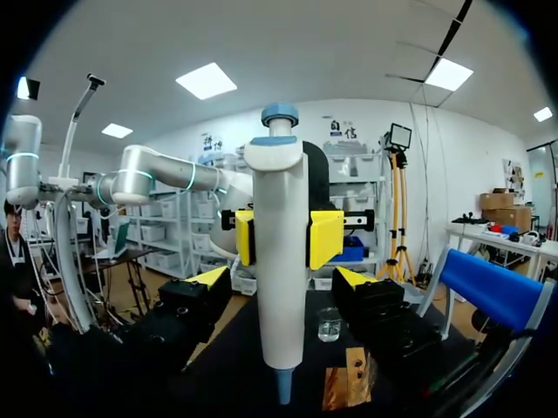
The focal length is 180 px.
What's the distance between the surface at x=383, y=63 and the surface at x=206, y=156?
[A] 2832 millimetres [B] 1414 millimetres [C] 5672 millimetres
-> [A]
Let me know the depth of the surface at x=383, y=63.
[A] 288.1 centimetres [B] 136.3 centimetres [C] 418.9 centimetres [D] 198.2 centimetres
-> [B]
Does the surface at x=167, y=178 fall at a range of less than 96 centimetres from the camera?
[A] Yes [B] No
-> [A]
